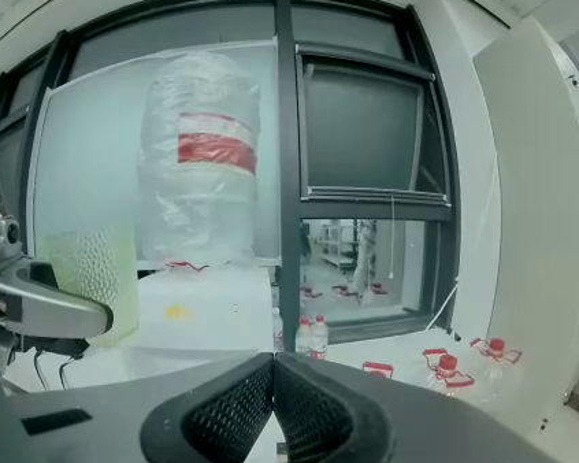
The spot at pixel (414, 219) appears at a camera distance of one hundred one centimetres.
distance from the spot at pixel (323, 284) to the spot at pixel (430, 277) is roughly sixty-eight centimetres
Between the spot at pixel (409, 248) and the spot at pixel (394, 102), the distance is ninety-four centimetres.
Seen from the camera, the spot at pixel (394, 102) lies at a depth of one hundred twelve centimetres.
